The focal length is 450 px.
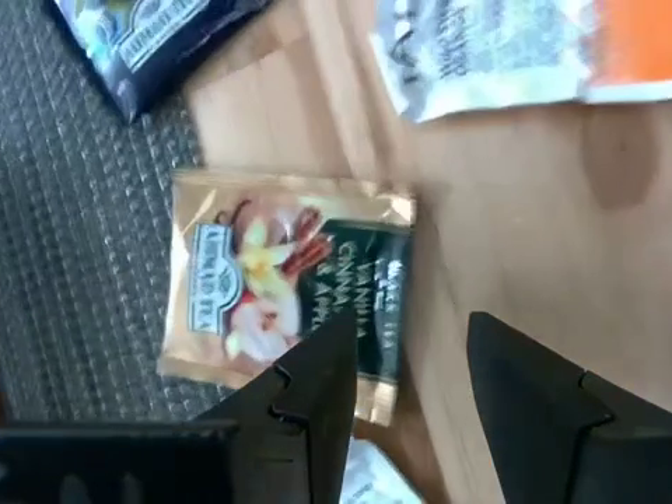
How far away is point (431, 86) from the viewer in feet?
0.371

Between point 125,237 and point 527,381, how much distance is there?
13.9 cm

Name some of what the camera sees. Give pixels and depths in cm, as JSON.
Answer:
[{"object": "orange-and-white sachet", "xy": [559, 49], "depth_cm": 10.1}, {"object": "beige-and-dark-green sachet", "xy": [286, 297], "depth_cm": 13.3}]

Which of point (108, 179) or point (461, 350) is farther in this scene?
point (108, 179)

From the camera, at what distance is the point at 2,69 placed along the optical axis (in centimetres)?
18.1

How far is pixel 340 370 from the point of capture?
0.258 feet

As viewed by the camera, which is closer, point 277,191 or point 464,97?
point 464,97

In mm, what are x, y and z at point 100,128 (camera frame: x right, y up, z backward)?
(-81, 43, -164)

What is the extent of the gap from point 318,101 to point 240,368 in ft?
0.270

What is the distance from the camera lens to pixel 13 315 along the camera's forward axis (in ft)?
0.602

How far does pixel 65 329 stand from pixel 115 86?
3.49 inches

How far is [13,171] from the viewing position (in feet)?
0.593

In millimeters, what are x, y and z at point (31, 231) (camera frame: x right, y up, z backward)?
(-112, 7, -179)

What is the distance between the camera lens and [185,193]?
0.486 ft

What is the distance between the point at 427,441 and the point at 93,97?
15.8cm

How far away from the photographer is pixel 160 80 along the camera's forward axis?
0.146m

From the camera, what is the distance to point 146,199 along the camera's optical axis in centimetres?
15.7

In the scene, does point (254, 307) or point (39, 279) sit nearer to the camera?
point (254, 307)
